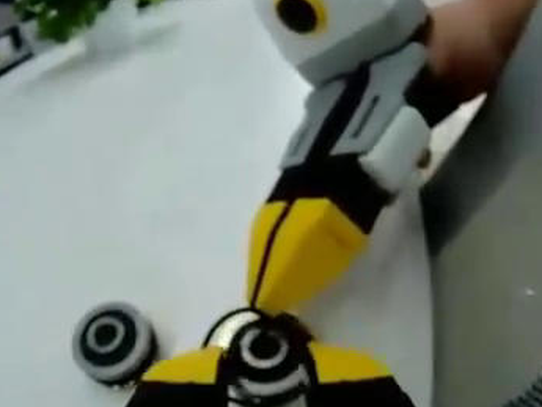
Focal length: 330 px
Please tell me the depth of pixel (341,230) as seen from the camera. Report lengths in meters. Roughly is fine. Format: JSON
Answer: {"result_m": 0.12}
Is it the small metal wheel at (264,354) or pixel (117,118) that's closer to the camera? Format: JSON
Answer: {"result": "small metal wheel at (264,354)"}
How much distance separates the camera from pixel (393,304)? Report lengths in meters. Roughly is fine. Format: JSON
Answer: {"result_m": 0.16}
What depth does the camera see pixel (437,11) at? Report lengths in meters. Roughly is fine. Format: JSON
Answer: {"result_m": 0.16}
